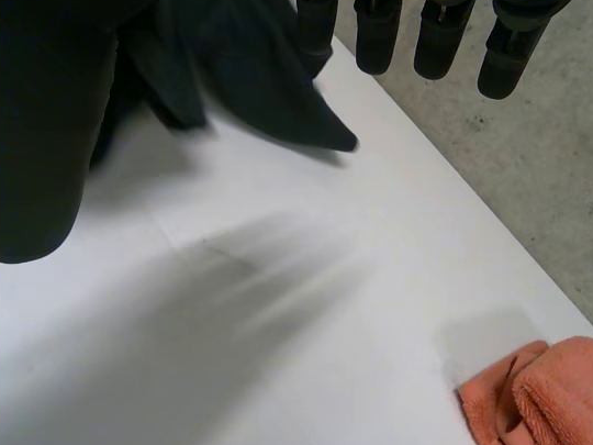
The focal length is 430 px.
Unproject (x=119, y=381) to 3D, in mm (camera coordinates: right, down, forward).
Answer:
(-86, 77, 209)

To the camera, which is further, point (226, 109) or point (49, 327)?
point (226, 109)

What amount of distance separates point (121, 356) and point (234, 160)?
190mm

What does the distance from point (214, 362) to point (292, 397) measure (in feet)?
0.17

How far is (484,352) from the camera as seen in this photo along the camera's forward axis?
39.9cm

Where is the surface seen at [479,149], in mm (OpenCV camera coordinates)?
(285, -113, 673)

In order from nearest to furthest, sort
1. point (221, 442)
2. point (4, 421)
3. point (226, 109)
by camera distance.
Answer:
point (4, 421) → point (221, 442) → point (226, 109)

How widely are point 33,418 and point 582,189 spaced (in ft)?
2.23

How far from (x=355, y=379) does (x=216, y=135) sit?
0.728 feet

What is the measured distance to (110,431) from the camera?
0.20 m

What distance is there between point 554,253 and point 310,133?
1.466 ft

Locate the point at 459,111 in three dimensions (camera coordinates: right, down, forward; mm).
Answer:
(255, -173, 676)

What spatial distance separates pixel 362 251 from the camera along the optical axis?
15.27 inches

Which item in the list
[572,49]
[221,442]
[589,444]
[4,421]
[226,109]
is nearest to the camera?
[4,421]

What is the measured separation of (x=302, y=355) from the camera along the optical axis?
0.28 m

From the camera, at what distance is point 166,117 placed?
0.34 metres

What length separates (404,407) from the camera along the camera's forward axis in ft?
0.98

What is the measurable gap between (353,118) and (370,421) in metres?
0.39

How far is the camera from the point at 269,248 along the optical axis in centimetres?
32.0

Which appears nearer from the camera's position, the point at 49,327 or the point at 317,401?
the point at 49,327

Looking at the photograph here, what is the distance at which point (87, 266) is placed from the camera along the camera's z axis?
9.14 inches

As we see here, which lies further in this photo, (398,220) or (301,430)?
(398,220)

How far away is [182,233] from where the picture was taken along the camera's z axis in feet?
0.93
